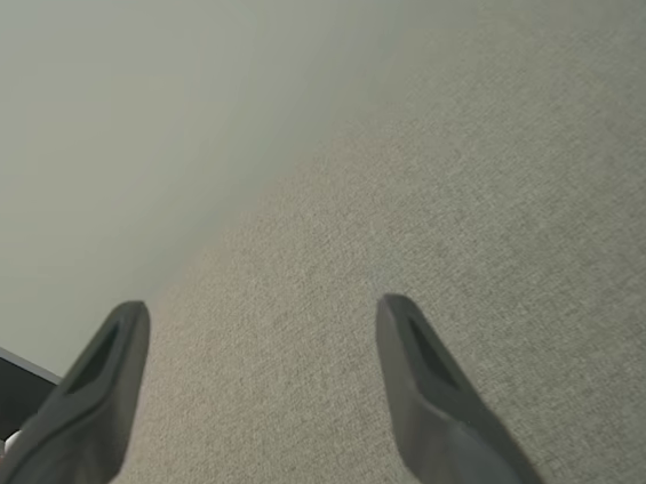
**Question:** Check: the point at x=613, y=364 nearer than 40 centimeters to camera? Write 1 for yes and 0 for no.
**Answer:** 1

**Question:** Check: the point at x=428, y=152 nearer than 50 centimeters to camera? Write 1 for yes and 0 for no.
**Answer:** 1

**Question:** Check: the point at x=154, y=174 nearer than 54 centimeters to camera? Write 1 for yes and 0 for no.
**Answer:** 0

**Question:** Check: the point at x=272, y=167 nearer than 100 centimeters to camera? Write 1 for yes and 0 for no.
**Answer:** 1

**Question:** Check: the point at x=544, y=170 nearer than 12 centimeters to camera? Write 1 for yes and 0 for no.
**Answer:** 0

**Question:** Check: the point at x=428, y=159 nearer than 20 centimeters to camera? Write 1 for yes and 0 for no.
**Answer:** 0

